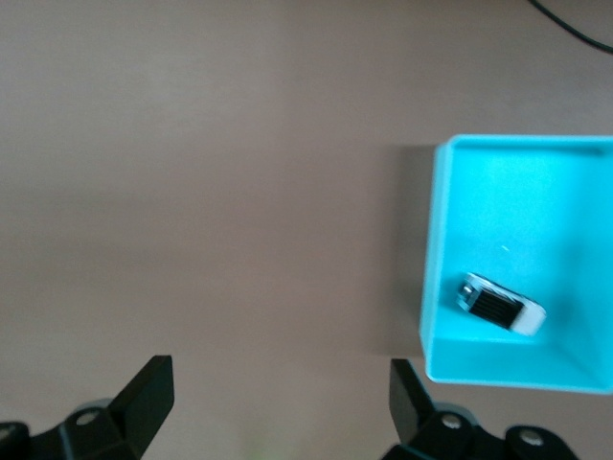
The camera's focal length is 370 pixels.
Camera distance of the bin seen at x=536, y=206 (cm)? Close to 49.6 cm.
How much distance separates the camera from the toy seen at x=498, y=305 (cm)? 47.7 cm, roughly.
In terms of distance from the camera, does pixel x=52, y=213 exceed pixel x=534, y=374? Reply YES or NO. YES.
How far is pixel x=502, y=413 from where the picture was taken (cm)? Looks like 56.8 cm.
